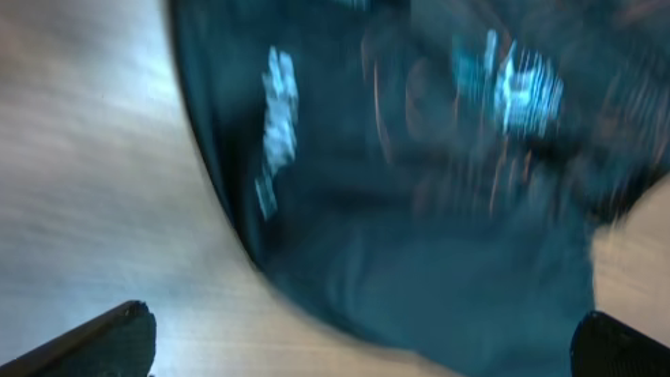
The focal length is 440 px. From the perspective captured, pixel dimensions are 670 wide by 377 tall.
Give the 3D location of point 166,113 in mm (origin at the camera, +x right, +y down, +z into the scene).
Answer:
(-57, -26, 154)

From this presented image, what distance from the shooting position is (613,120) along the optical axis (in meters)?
0.28

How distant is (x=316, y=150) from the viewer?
0.18 metres

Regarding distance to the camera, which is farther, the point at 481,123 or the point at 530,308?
the point at 530,308

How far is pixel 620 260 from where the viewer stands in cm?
32.8

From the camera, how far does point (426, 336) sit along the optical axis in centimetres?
24.7

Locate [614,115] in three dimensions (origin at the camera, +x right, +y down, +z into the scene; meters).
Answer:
(0.184, -0.048, 0.274)

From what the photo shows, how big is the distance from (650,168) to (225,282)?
31.4 centimetres

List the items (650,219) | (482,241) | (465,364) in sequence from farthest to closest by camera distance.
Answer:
(650,219) > (465,364) > (482,241)

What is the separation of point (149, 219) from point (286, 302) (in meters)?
0.07

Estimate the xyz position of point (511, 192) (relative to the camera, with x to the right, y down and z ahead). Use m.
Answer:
(0.101, 0.002, 0.247)

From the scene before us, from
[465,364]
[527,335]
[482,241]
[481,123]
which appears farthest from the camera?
[527,335]

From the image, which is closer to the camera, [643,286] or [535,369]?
[535,369]

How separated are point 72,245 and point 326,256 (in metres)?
0.10

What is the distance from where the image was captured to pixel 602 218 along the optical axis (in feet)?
0.98

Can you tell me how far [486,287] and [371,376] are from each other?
0.278 ft

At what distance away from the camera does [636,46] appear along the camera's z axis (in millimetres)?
266

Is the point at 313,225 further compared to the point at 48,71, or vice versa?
the point at 313,225

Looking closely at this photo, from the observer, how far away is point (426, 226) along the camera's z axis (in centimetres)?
22.4

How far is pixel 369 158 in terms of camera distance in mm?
197

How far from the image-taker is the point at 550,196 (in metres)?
0.27

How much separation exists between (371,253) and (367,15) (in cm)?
10.8

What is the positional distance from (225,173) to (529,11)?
17.1 cm
